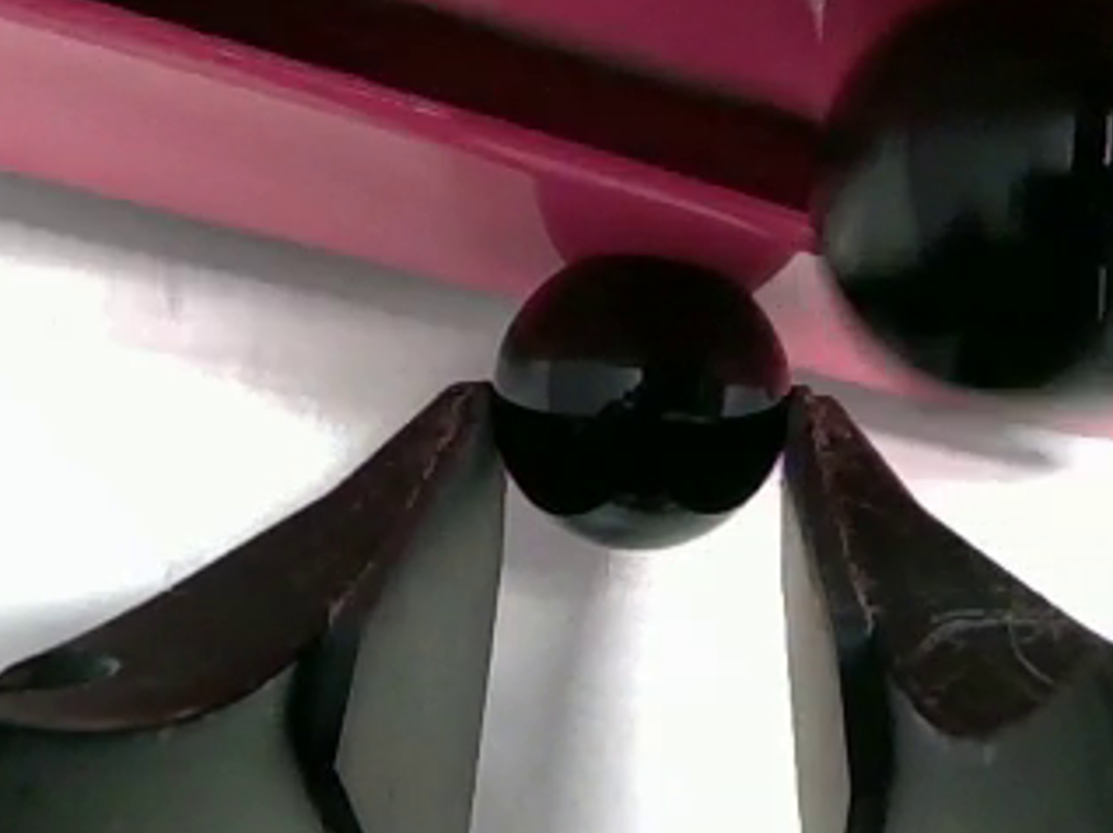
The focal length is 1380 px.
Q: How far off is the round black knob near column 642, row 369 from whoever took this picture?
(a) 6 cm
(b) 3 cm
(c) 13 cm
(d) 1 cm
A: c
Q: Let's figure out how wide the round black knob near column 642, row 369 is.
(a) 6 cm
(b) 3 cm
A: b
